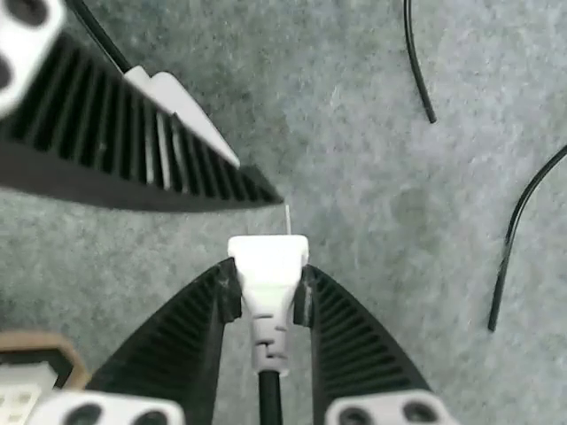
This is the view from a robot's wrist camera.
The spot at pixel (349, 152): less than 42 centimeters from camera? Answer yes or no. Yes
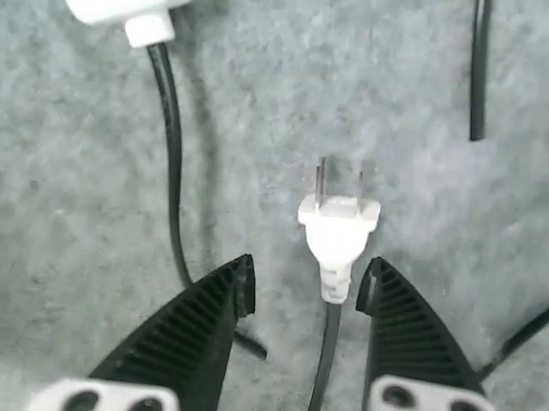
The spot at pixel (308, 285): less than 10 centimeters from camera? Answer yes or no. No
